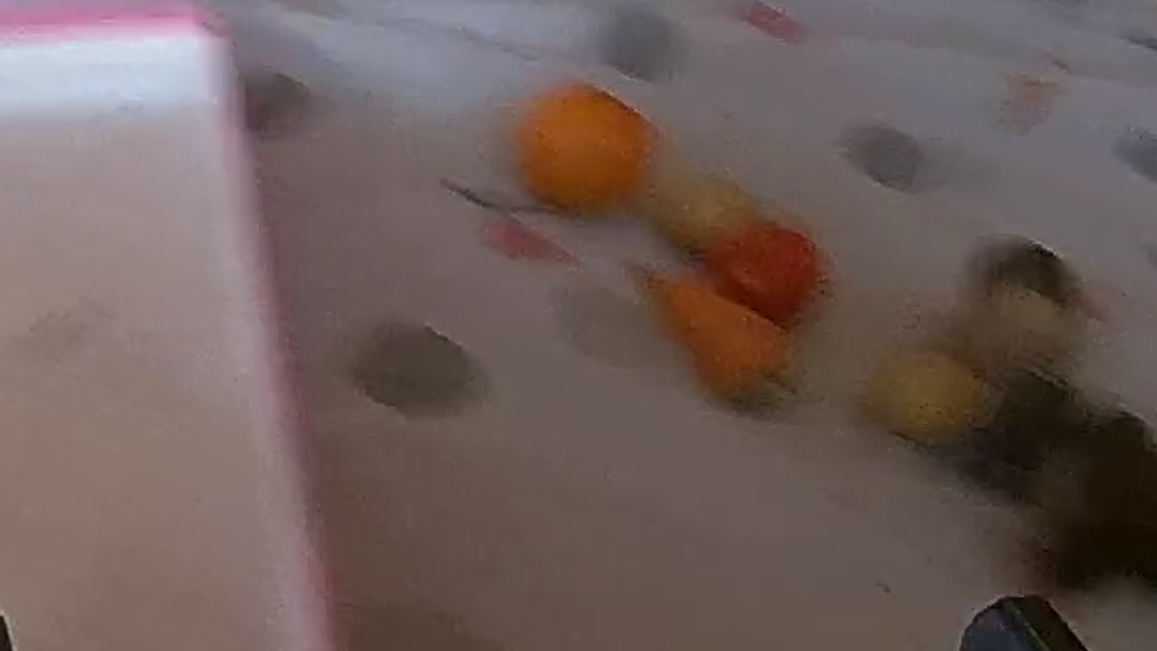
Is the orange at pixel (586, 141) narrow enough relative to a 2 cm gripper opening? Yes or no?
no
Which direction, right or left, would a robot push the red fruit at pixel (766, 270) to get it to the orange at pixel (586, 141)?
left
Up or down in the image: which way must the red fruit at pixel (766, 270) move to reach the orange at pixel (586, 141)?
up
